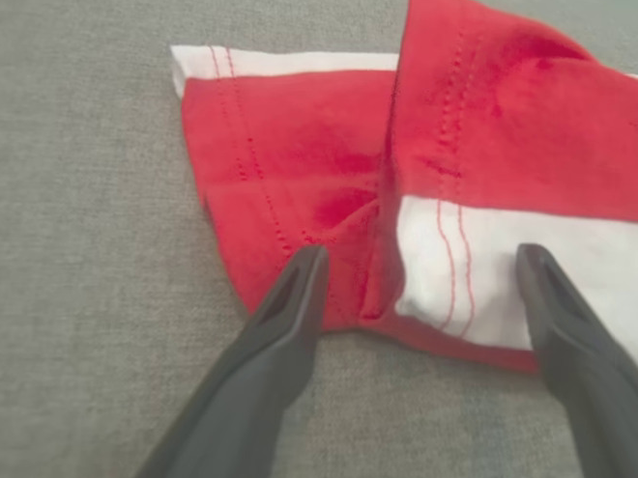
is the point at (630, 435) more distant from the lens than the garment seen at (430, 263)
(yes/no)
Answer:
No.
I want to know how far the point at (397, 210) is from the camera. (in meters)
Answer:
That's 0.102 meters.
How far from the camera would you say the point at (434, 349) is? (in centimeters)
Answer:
Roughly 12.0 centimeters.
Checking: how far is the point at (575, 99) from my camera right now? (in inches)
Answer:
About 4.1 inches from the camera.
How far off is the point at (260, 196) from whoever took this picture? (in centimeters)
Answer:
13.7 centimeters, roughly.
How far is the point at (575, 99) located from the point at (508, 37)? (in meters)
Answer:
I'd say 0.022 meters.
